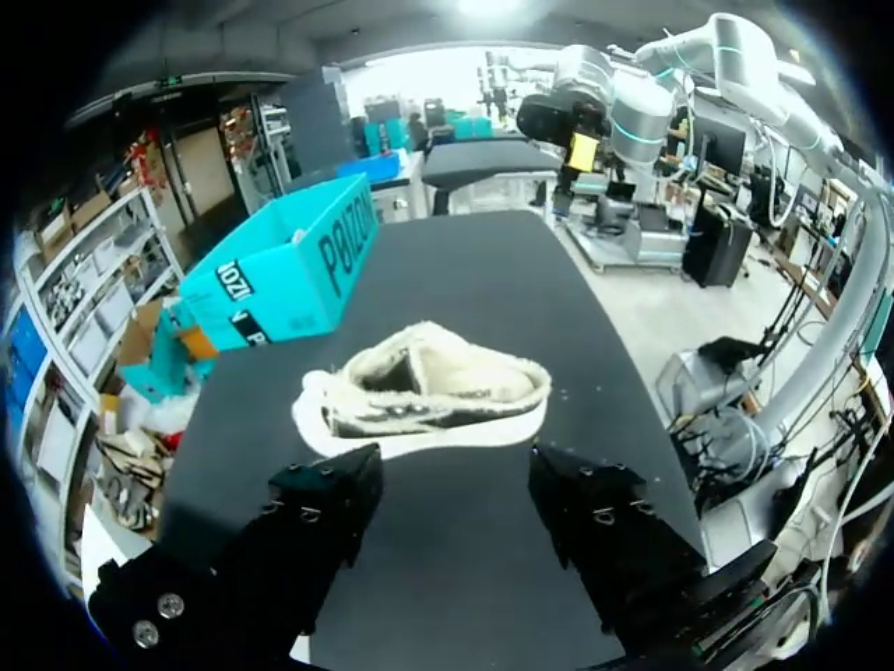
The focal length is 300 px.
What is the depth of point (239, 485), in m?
0.257
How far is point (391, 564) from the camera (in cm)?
20.3
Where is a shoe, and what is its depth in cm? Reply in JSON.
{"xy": [436, 371], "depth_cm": 28.7}
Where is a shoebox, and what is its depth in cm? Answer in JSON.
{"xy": [277, 283], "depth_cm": 35.2}
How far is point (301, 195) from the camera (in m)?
0.601
